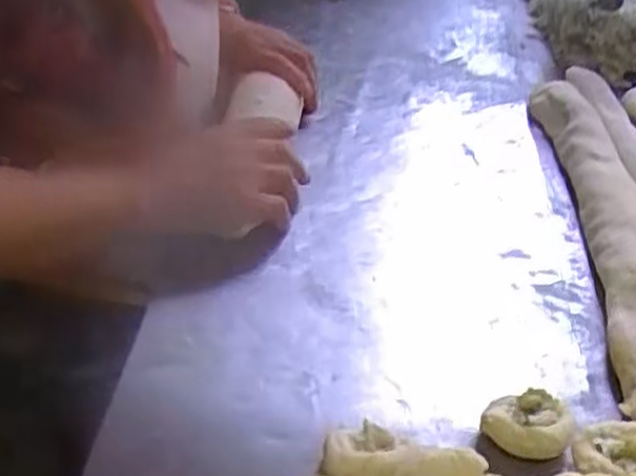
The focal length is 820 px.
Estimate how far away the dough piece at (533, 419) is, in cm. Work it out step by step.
Edges: (480, 423), (575, 423)
Physical span ≈ 5.4 cm
Span in the image = 575 - 480 = 95 px
Depth = focal length · physical span / span in the image = 820 · 5.4 / 95 = 46.6 cm
